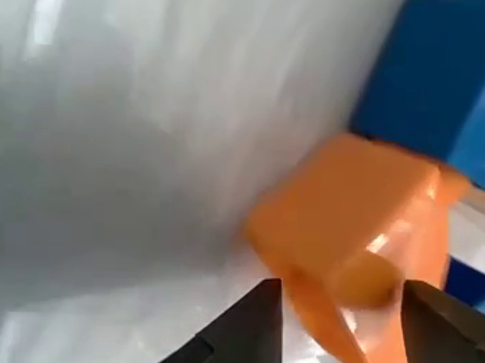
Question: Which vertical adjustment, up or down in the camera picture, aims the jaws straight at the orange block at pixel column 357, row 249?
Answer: up

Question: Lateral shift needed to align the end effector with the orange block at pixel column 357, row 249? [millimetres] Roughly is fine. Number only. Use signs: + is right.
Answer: 3

